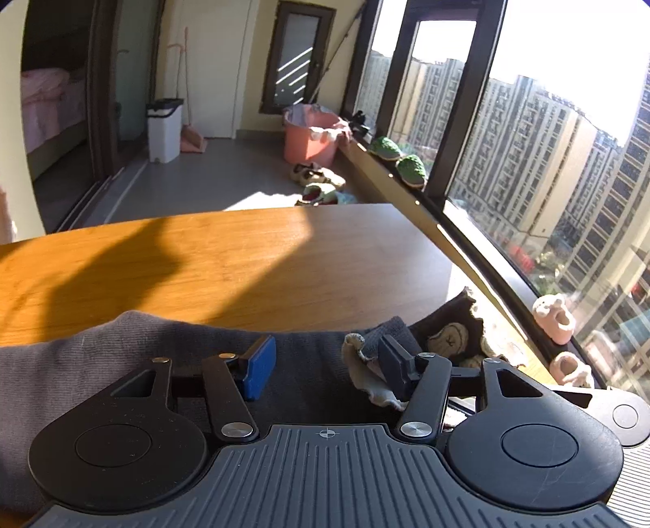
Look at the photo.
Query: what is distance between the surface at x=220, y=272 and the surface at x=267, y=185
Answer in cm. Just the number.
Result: 145.0
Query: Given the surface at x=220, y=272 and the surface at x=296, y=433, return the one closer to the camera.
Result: surface at x=296, y=433
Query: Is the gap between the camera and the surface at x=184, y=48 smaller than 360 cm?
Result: Yes.
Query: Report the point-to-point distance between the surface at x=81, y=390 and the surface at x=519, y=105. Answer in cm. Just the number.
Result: 132.4
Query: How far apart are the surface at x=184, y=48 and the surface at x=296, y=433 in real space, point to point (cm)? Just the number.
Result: 237.1
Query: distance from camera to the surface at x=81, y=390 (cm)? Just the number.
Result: 12.9
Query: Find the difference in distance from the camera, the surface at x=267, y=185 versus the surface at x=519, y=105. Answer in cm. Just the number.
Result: 75.9
